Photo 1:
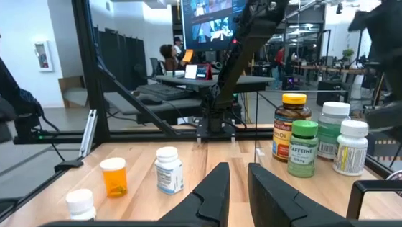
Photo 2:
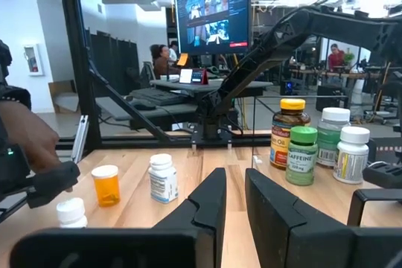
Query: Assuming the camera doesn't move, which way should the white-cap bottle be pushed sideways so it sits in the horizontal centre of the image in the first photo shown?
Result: left
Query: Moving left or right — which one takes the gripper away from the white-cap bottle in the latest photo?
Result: right
